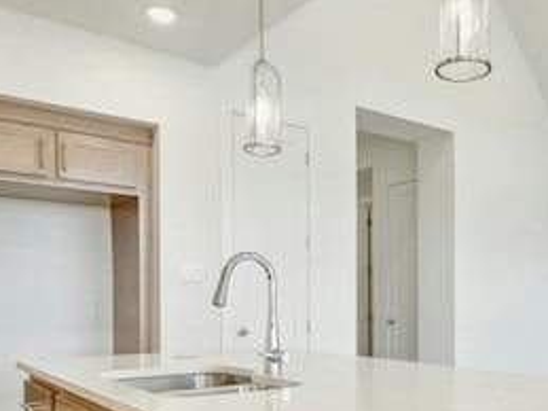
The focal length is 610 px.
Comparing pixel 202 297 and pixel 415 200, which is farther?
pixel 415 200

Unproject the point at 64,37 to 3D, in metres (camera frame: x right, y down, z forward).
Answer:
(-1.09, -0.88, 3.78)

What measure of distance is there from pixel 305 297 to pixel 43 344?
1.69m

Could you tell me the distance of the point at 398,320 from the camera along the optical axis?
602cm

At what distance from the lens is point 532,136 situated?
5851 millimetres

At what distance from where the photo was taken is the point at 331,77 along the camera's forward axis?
4698mm

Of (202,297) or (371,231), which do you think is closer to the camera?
(202,297)

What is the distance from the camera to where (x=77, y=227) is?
435 centimetres

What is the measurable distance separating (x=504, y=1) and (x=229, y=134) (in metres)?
3.18

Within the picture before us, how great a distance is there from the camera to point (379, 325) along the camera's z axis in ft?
20.7

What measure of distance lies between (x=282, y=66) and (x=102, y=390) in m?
3.27

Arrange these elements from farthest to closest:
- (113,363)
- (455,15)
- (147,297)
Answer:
(147,297), (113,363), (455,15)

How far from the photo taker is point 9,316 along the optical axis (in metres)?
4.10

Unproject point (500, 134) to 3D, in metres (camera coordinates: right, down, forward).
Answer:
(2.13, -0.66, 5.61)

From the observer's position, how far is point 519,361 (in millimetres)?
5425

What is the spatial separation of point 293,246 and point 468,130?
2.15m

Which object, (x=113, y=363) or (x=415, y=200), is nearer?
(x=113, y=363)

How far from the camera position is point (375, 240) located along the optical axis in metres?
6.46

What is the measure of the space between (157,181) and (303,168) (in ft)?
3.42

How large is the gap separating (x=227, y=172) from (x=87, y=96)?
890 millimetres

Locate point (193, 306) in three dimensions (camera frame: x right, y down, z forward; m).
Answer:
(-0.47, 0.64, 3.89)

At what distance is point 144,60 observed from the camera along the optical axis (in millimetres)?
3990

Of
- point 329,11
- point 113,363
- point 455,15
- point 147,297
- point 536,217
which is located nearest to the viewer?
point 455,15
